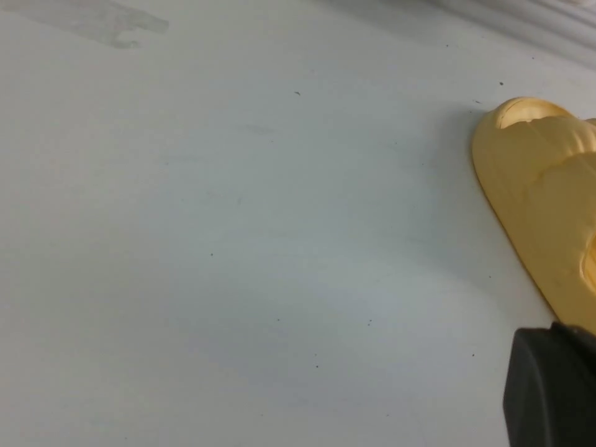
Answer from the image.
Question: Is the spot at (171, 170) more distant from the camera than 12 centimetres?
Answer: yes

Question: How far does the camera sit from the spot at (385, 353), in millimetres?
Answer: 233 millimetres

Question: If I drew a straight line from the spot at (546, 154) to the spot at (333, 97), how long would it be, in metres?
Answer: 0.130 metres

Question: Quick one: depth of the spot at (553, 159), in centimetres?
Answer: 29.1 centimetres

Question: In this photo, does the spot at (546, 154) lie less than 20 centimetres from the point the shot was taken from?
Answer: no

